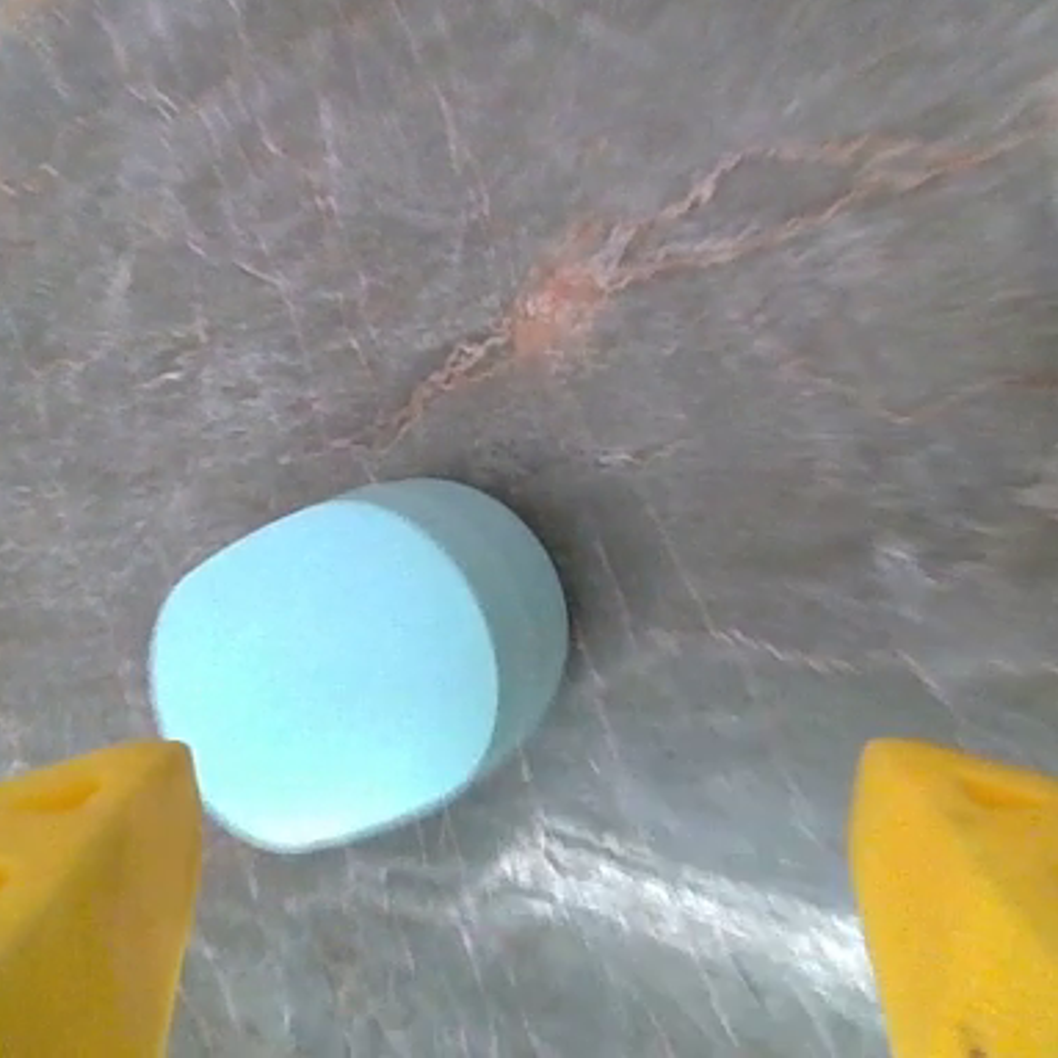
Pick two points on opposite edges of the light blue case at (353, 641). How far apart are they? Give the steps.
Actual span ≈ 4.0 cm
Edges: (296, 511), (429, 812)
Span in the image = √((429 - 296)² + (812 - 511)²) = 329 px
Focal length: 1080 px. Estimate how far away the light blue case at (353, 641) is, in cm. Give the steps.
Distance from the camera = focal length × actual span / span in the image = 1080 × 4.0 / 329 = 13.1 cm
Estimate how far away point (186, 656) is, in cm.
14.5
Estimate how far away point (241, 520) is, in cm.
17.3
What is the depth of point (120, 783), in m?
0.080
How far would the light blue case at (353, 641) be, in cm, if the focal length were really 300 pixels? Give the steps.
Distance from the camera = focal length × actual span / span in the image = 300 × 4.0 / 329 = 3.6 cm
